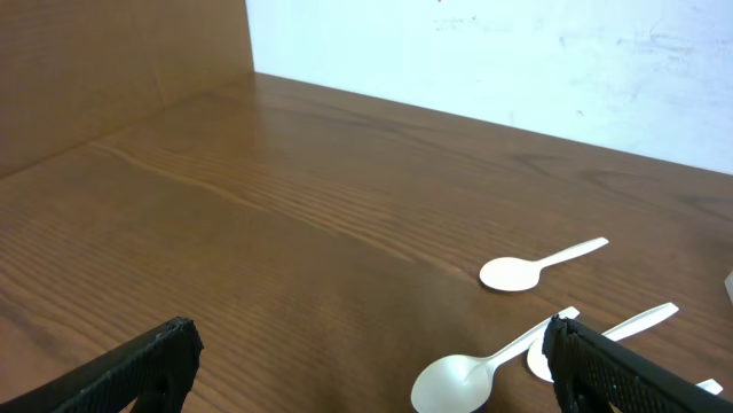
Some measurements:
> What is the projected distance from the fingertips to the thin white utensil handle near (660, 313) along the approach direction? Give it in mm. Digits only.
163
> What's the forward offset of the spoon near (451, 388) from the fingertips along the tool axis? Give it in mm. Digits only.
90
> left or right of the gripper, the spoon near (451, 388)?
right
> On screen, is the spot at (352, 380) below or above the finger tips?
below
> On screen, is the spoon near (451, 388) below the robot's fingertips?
yes
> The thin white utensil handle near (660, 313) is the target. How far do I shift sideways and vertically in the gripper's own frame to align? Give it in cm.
24.0 to the right; 13.9 down
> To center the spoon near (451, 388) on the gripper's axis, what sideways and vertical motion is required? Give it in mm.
53 to the right; 134 down
